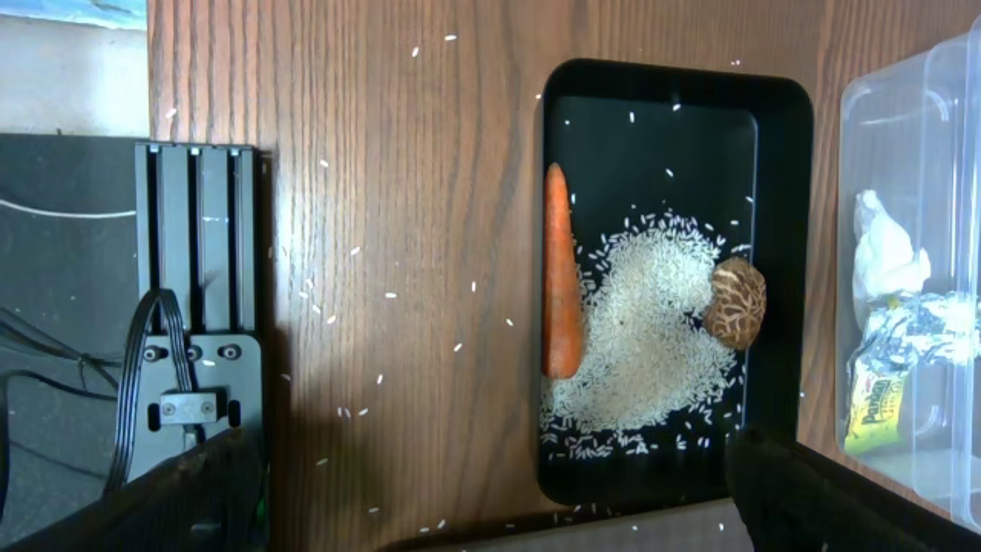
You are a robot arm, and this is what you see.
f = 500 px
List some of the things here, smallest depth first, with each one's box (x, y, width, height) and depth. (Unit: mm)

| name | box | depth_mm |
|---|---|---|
| orange carrot | [543, 164, 39, 215] | 309 |
| brown shiitake mushroom | [704, 258, 62, 92] | 336 |
| white rice pile | [540, 213, 196, 221] | 349 |
| black rectangular tray | [536, 60, 278, 449] | 351 |
| clear plastic container | [835, 18, 146, 514] | 370 |
| yellow plastic packet | [845, 371, 64, 83] | 377 |

